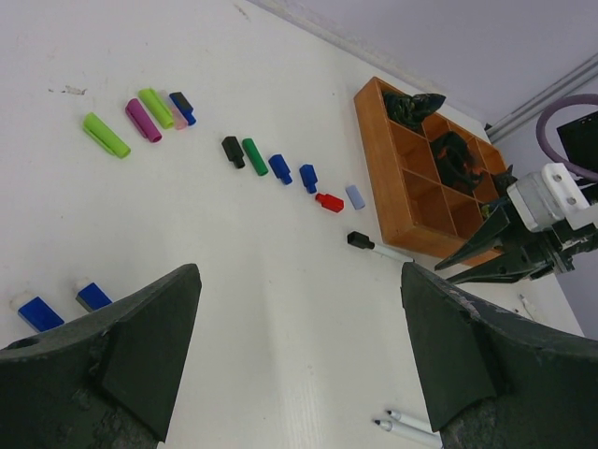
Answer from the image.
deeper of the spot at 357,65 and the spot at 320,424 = the spot at 357,65
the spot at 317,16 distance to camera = 57.6 cm
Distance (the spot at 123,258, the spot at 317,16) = 49.5 cm
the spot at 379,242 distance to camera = 44.9 cm
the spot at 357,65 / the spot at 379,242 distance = 35.3 cm
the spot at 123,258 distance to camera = 26.6 cm
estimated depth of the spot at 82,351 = 7.0 cm
